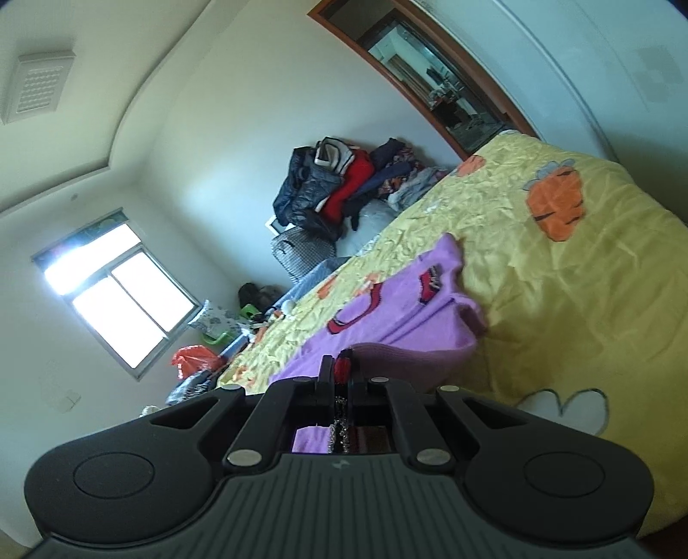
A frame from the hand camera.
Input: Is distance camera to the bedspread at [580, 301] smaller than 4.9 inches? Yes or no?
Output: no
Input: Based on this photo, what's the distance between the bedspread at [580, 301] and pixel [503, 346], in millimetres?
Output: 81 millimetres
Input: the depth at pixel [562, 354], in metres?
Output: 0.197 metres
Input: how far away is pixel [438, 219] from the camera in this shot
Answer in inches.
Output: 25.5 inches
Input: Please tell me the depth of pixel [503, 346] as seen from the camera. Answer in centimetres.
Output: 25.8 centimetres
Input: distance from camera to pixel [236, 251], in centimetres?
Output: 339.2 centimetres
